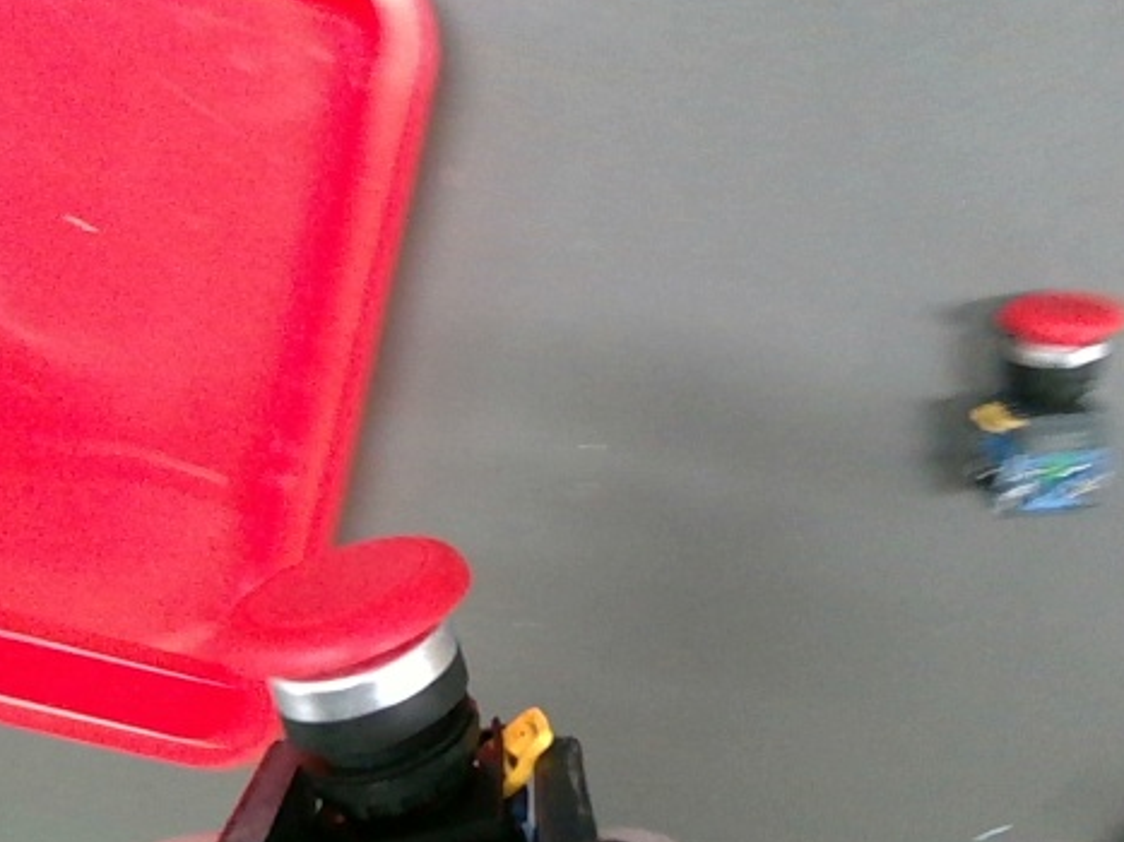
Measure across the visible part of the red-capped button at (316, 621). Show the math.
Physical span ≈ 3.8 cm
Opposite edges: (236, 656), (462, 559)
Span in pixels = √((462 − 236)² + (656 − 559)²) = 246 px
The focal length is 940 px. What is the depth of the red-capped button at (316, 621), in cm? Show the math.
Depth = focal length × physical span ÷ span in pixels = 940 × 3.8 ÷ 246 = 14.5 cm
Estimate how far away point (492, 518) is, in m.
0.382
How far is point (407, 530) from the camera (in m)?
0.386
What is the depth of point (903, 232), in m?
0.334
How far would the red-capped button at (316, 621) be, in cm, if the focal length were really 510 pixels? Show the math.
Depth = focal length × physical span ÷ span in pixels = 510 × 3.8 ÷ 246 = 7.9 cm
